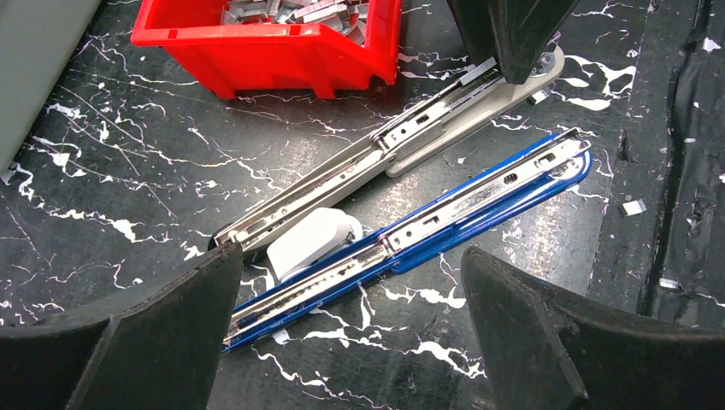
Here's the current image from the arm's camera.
Estimate depth: the point at 228,295. Answer in mm. Reply in plain English.
Looks like 136 millimeters.
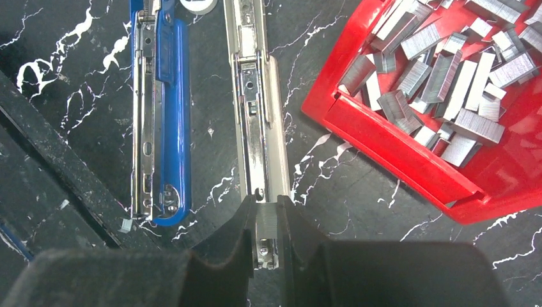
Estimate depth: the point at 80,55. Answer in mm. Reply in plain English.
Looks like 216 millimeters.
